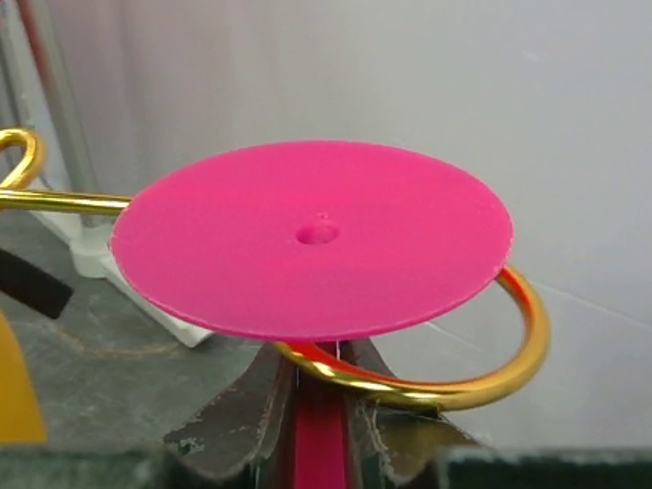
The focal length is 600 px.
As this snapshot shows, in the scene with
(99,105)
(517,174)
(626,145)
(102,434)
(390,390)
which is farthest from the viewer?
(99,105)

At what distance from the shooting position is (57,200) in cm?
14.0

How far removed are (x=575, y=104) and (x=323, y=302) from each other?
9.34 inches

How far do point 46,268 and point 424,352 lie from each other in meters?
0.391

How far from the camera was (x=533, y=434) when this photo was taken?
14.47 inches

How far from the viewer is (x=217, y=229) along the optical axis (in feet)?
0.367

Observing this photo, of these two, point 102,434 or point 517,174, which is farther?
point 102,434

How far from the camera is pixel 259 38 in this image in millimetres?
403

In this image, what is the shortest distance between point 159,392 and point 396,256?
1.278 feet

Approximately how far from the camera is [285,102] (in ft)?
1.335

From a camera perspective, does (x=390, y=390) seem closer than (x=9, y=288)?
Yes

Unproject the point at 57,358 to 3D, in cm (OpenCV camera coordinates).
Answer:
(-21.8, 9.3, 47.6)

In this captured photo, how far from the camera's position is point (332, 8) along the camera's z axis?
1.163 ft

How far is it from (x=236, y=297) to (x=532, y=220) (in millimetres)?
257

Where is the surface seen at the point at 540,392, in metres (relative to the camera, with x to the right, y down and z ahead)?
(0.129, 0.089, 0.353)

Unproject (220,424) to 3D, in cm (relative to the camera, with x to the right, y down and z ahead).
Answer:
(-1.5, 2.5, 8.2)

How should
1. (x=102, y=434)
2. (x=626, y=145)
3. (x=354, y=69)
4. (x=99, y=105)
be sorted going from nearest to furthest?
(x=626, y=145) < (x=354, y=69) < (x=102, y=434) < (x=99, y=105)

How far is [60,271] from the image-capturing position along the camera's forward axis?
1.900ft

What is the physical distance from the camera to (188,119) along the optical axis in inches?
19.24

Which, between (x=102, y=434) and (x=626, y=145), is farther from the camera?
(x=102, y=434)

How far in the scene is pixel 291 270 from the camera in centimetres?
10.1

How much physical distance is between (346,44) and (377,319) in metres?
0.296

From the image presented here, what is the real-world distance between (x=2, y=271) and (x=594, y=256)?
270mm
